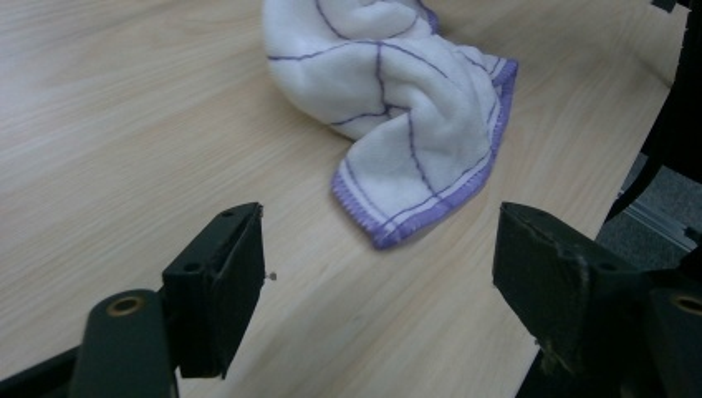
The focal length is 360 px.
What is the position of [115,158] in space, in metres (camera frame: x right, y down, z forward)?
(-0.102, -0.018, 0.154)

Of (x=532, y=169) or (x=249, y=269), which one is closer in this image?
(x=249, y=269)

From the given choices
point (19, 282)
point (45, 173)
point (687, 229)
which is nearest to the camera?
point (19, 282)

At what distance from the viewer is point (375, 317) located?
134mm

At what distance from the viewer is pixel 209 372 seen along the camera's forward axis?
6.8 centimetres

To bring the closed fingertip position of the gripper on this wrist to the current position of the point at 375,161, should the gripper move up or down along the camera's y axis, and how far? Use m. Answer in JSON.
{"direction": "up", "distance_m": 0.025}

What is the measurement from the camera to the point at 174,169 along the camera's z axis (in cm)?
15.6

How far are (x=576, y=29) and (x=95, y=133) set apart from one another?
36.0cm

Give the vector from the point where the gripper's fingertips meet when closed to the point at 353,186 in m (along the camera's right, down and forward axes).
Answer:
(-0.009, -0.013, 0.047)

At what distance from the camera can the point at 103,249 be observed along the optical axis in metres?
0.131

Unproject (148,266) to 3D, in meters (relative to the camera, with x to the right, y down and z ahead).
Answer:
(-0.074, 0.024, 0.130)

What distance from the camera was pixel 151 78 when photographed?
186 mm

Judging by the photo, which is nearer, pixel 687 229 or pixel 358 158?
pixel 358 158

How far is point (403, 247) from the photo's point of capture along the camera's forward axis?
153 mm

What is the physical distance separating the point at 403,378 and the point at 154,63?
19.7 centimetres

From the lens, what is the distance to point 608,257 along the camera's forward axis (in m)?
0.069

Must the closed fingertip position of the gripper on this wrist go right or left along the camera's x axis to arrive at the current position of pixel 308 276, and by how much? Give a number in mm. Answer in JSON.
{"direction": "left", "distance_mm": 26}

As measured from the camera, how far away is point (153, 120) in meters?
0.170

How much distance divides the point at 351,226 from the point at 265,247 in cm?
3.7

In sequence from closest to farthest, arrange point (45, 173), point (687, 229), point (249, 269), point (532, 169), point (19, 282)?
point (249, 269) → point (19, 282) → point (45, 173) → point (532, 169) → point (687, 229)

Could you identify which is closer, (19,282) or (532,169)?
(19,282)

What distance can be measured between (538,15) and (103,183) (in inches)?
13.57

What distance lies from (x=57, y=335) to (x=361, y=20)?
0.558ft

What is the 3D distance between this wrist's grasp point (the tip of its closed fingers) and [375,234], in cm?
3.7

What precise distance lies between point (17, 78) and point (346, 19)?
0.526 ft

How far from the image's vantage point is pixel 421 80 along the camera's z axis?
0.154 m

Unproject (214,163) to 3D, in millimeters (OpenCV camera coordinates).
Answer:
(-62, -16, 162)
